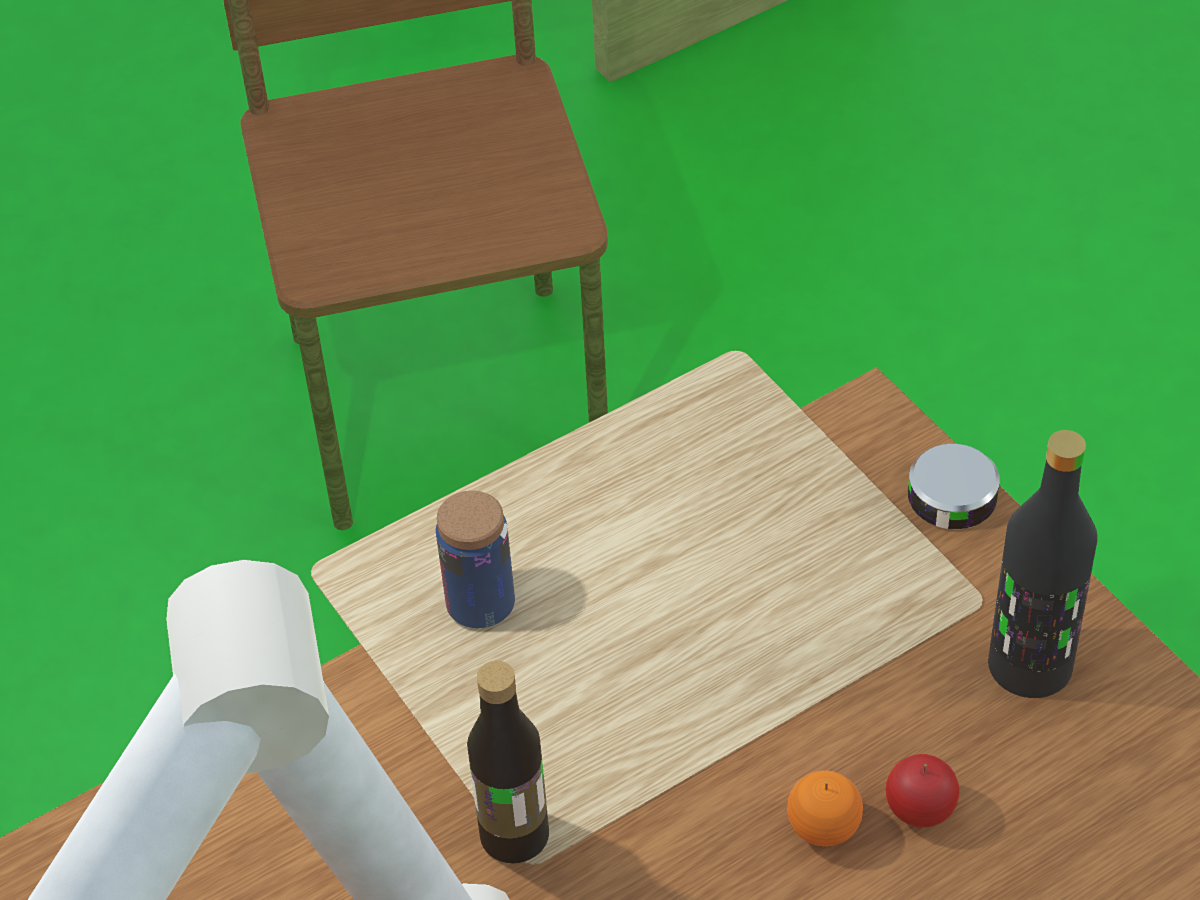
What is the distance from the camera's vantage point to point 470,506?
213.1cm

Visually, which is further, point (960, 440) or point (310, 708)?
point (960, 440)

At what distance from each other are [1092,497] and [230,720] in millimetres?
2177

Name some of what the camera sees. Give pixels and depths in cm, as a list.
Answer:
- bottle (507, 771): 193.4 cm

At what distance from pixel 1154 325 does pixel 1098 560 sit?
472 mm

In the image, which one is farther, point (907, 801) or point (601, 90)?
point (601, 90)

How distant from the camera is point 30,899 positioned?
1.40 meters

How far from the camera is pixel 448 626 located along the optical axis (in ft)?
7.24

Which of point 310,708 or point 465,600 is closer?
point 310,708

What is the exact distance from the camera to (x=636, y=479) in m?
2.32

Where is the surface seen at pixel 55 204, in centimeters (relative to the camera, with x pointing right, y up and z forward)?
(-88.5, 39.9, 388.3)

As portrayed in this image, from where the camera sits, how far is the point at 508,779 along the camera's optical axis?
194.2 centimetres

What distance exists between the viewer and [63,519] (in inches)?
135.49

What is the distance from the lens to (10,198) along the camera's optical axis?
389.7 centimetres

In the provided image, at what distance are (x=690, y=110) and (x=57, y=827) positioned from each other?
2186 mm

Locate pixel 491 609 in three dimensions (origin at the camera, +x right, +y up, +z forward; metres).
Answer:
(-0.099, -0.146, 2.181)

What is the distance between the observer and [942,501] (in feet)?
7.35

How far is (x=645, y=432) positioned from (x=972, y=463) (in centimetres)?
32.2
